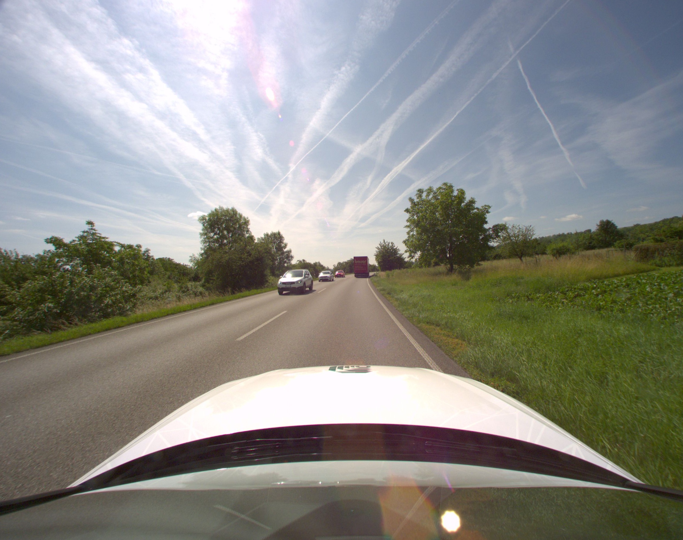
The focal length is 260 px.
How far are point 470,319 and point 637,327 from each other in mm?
2945

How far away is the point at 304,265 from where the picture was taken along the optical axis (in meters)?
62.7

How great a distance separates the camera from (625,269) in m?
14.6

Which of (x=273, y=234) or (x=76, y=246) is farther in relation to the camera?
(x=273, y=234)

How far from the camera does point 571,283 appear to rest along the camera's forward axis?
11.3 metres

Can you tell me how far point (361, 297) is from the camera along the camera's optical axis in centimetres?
1412

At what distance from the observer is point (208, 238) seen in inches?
1333

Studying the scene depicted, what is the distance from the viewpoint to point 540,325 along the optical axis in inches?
207

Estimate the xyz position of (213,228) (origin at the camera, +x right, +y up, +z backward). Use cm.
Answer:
(-1650, 489, -3184)

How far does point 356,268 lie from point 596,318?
41.8 m

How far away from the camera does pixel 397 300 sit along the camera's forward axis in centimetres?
1213

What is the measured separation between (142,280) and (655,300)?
25367 millimetres

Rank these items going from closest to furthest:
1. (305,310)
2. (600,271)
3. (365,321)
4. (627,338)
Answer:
(627,338) → (365,321) → (305,310) → (600,271)

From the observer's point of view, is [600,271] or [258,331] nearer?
[258,331]

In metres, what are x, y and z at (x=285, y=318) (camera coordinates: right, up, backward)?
(-1.99, -1.60, -8.33)

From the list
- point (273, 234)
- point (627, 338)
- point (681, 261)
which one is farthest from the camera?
point (273, 234)

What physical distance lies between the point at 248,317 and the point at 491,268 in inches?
742

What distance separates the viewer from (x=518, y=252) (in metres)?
31.2

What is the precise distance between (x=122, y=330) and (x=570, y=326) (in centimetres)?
1097

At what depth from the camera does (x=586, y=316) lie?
18.0 ft

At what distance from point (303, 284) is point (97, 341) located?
39.6 ft

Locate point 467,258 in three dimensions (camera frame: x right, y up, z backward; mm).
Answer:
(12845, 1055, -27100)

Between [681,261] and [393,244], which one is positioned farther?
[393,244]
